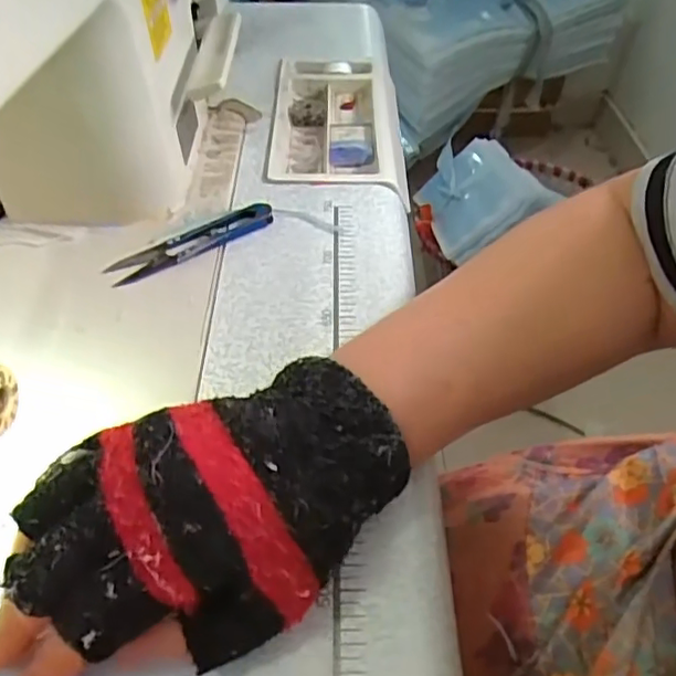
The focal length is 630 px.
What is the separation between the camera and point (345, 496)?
232 mm

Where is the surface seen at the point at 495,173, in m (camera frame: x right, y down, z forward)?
(0.277, -0.289, 1.114)

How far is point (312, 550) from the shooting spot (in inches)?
8.63

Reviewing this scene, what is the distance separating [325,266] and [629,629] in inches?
10.69

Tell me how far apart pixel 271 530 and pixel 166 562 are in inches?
1.37

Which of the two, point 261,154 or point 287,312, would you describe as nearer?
point 287,312

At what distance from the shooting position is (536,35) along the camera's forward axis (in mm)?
1427

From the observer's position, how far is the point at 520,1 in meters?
1.384

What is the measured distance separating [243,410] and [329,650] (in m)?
0.095

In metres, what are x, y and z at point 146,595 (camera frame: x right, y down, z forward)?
(-0.061, 0.082, 0.200)

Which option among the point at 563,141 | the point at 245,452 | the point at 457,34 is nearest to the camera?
the point at 245,452

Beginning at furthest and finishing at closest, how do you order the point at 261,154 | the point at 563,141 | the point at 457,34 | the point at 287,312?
the point at 563,141 > the point at 457,34 > the point at 261,154 > the point at 287,312

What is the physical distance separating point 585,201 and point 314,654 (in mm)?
261

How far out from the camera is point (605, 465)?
0.469m

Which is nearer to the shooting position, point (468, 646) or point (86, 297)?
point (86, 297)

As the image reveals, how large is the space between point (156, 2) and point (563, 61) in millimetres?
1363

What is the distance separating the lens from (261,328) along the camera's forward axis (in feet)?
1.131

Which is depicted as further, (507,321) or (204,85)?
(204,85)

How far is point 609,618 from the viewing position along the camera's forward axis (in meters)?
0.375

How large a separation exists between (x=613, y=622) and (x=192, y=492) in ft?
0.955

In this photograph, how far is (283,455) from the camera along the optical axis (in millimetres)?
228

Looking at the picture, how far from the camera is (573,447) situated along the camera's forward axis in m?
0.472

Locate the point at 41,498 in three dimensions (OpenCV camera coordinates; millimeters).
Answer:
(-104, 56, 221)
